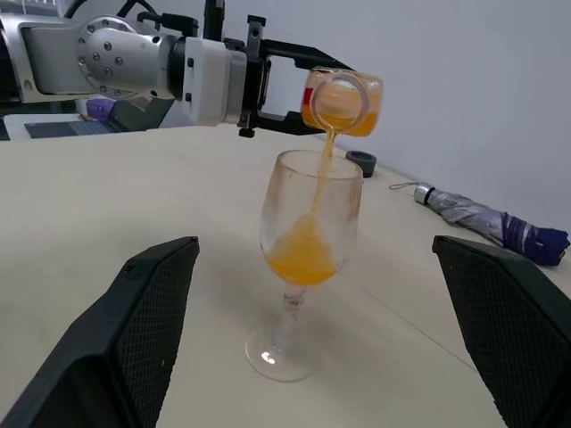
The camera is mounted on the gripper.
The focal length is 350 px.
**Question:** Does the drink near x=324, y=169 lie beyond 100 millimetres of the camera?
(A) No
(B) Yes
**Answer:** B

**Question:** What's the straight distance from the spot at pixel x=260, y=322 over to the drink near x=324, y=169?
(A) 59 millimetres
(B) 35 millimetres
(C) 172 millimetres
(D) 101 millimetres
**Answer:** C

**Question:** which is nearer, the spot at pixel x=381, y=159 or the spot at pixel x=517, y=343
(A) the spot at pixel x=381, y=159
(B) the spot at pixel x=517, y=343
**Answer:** B

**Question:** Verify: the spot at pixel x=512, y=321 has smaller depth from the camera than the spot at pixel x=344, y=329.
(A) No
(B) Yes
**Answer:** B

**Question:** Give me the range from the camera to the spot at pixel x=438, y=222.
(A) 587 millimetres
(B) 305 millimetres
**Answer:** A

